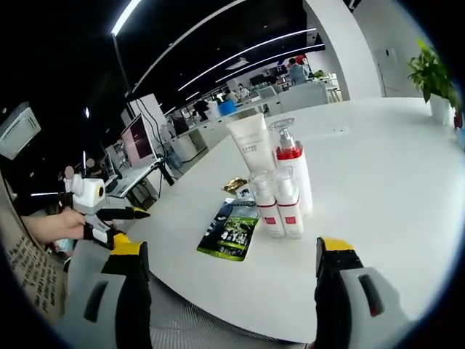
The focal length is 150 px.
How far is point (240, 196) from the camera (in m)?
0.381
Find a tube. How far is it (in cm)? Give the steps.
Pixel: (249, 131)
Edge pixels: (239, 149), (270, 140)
Span in pixels = √((270 - 239)² + (149 - 140)²) = 32 px
Real span ≈ 4.9 cm
Depth = focal length × real span / span in pixels = 150 × 4.9 / 32 = 23.0 cm
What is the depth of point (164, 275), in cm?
24.1
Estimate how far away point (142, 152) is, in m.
0.668
